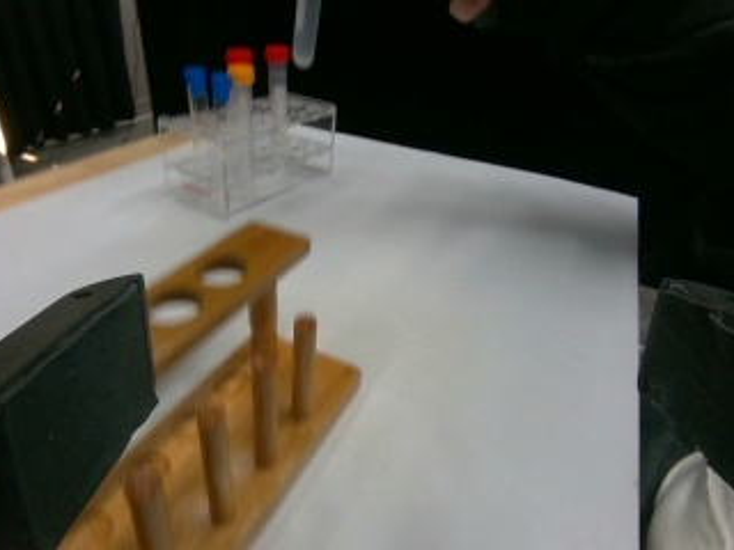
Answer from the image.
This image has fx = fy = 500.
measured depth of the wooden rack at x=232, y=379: 252 mm
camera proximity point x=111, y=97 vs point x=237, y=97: point x=237, y=97
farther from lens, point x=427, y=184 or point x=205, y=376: point x=427, y=184
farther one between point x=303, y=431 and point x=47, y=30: point x=47, y=30
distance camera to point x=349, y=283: 366 mm
